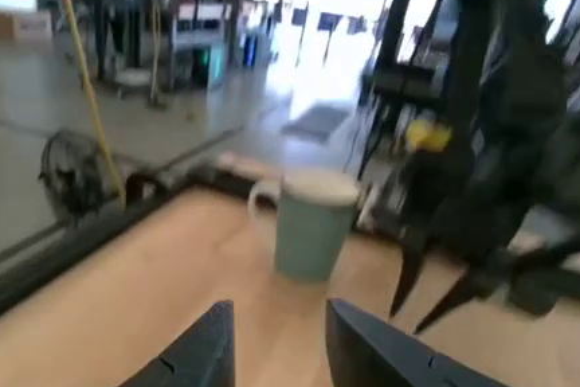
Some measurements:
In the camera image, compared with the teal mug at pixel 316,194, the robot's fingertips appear lower.
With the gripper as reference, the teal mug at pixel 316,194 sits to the right.
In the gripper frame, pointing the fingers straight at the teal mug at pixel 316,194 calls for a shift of 77 mm right and 66 mm down.
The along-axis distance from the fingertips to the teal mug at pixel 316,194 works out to 380 mm.
